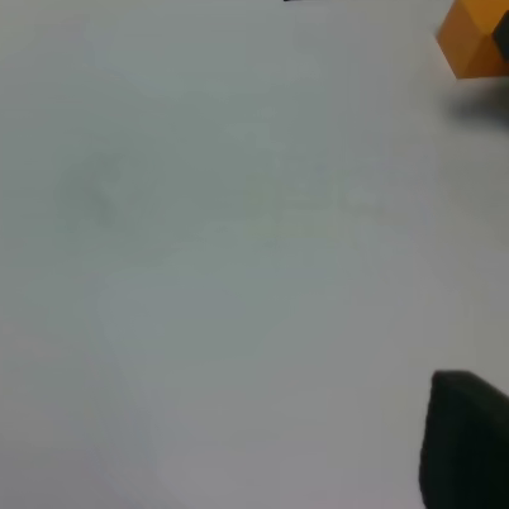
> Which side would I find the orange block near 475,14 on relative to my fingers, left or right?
Right.
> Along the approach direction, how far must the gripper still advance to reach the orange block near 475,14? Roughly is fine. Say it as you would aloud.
Thirty-eight centimetres.
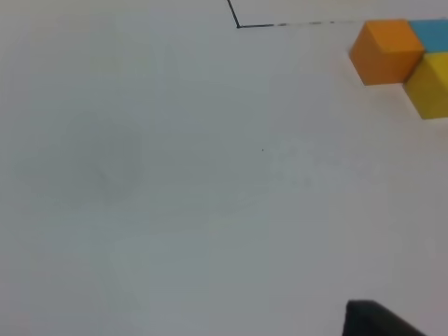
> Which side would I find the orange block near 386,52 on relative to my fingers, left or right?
Right.
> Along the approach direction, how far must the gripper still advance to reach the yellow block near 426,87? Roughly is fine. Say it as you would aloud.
Thirty-six centimetres.
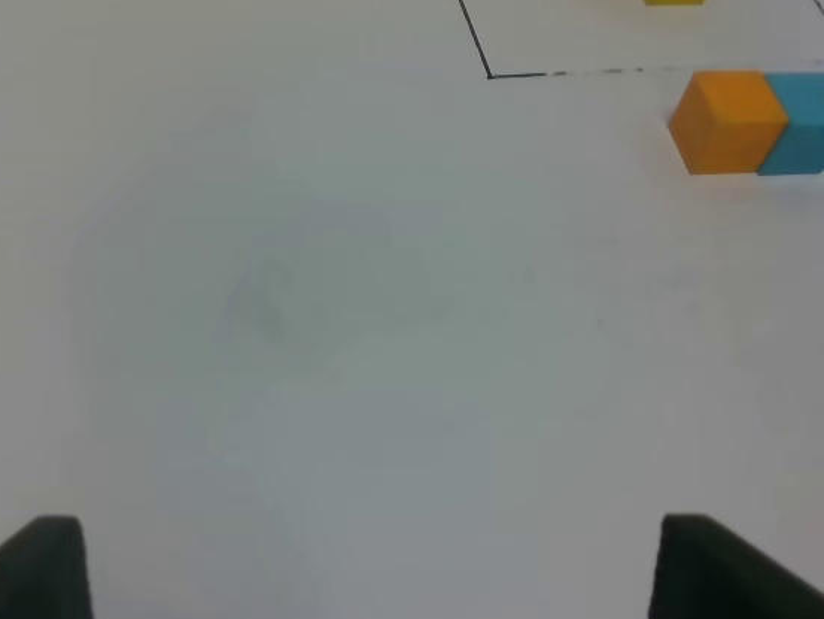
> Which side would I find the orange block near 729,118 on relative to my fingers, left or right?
Right.
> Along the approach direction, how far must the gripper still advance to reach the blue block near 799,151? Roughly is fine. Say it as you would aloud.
Thirty-eight centimetres.
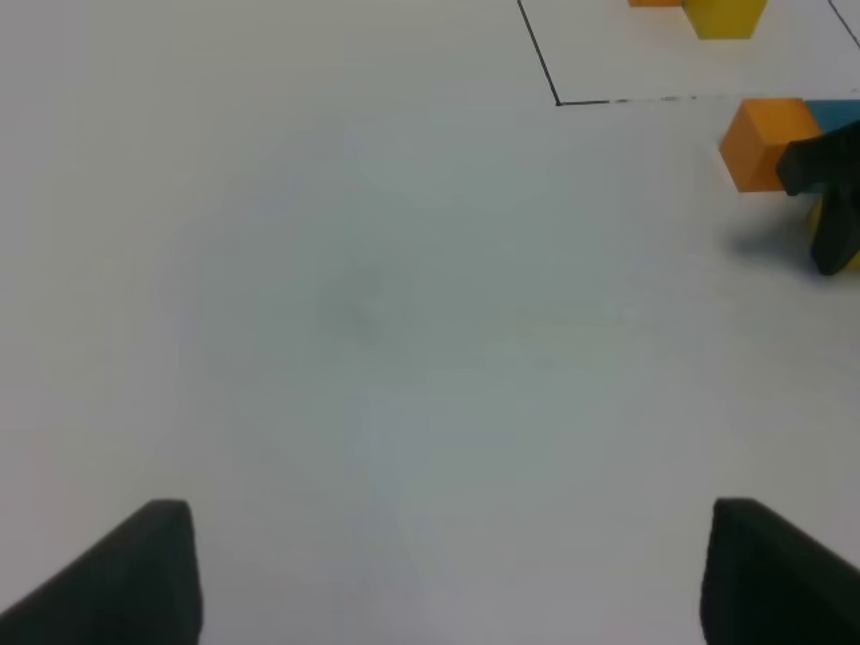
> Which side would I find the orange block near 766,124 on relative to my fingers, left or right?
Right.
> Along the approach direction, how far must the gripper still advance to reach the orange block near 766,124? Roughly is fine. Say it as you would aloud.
Thirty-eight centimetres.
